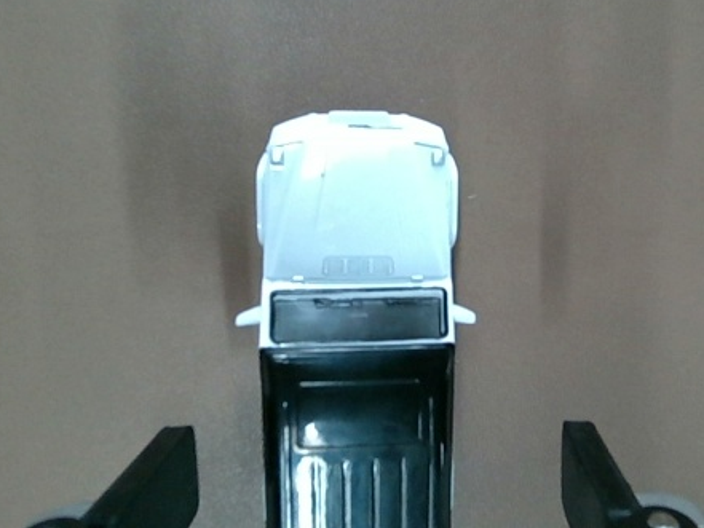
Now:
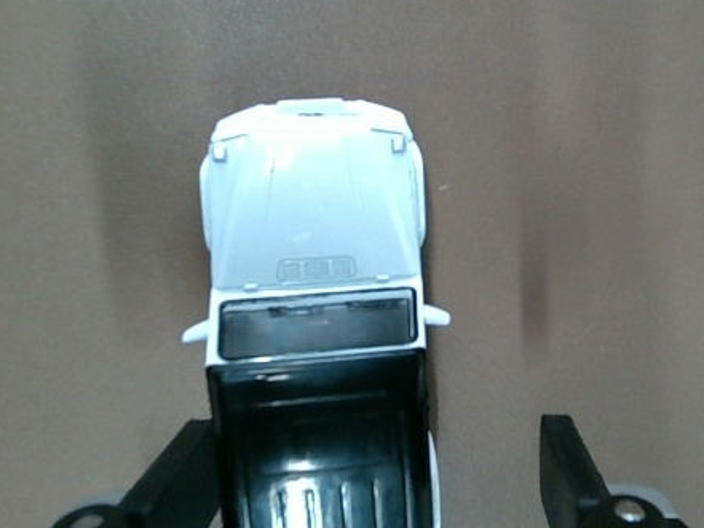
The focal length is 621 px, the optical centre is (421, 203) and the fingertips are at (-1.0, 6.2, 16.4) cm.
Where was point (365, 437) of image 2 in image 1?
[396, 419]
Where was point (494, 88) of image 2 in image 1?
[523, 108]
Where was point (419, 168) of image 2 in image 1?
[454, 180]
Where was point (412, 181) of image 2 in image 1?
[448, 191]
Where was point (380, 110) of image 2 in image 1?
[422, 125]
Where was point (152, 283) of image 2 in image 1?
[202, 267]
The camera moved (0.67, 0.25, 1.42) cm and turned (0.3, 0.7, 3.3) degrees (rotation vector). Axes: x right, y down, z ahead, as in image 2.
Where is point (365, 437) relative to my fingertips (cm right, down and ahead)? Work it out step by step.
Same point in image 1: (396, 419)
Lens distortion: small
Without the rotation = (396, 419) rotated by (-0.3, -0.7, -3.3) degrees = (401, 424)
Parallax in x = 401 - 365 = 36 px
Pixels from centre = 401 - 421 = -20 px
Depth = (focal length × move right - pixels from centre × move ahead) / parallax = (621 × 0.67 - (-20) × 1.42) / 36 = (416.07 - (-28.4)) / 36 = 444.47 / 36 = 12.3 cm
Right of the camera = (x - centre x) × depth / focal length = (365 - 421) × 12.3 / 621 = -1.1 cm
Down from the camera = (y - centre y) × depth / focal length = (437 - 203) × 12.3 / 621 = 4.6 cm
From the fingertips = (right, down, depth) - fingertips = (-1.1, 4.6, 12.3) - (-1.0, 6.2, 16.4) = (-0.1, -1.6, -4.1) cm
Would the fingertips close on that exact spot? no
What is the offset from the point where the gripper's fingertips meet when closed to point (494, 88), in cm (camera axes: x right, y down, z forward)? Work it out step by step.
Same point in image 1: (523, 108)
Lens distortion: small
Without the rotation = (523, 108) rotated by (-0.3, -0.7, -3.3) degrees = (510, 106)
Parallax in y = 106 - 88 = 18 px
Pixels from centre = 106 - 203 = -97 px
Depth = (focal length × move down - pixels from centre × move ahead) / parallax = (621 × 0.25 - (-97) × 1.42) / 18 = (155.25 - (-137.74)) / 18 = 292.99 / 18 = 16.3 cm
Right of the camera = (x - centre x) × depth / focal length = (494 - 421) × 16.3 / 621 = 1.9 cm
Down from the camera = (y - centre y) × depth / focal length = (88 - 203) × 16.3 / 621 = -3.0 cm
From the fingertips = (right, down, depth) - fingertips = (1.9, -3.0, 16.3) - (-1.0, 6.2, 16.4) = (2.9, -9.2, -0.1) cm
Would the fingertips close on that exact spot? no
